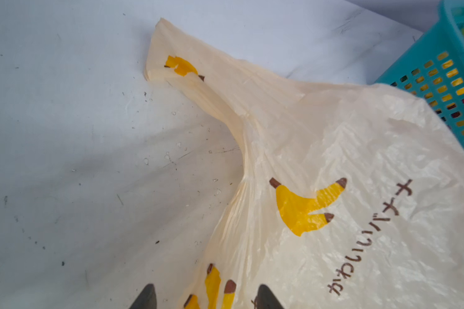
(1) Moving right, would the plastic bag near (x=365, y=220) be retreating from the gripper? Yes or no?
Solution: Yes.
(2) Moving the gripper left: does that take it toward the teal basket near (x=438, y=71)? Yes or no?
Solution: No.
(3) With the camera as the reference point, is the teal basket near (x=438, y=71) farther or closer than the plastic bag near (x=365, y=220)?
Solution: farther
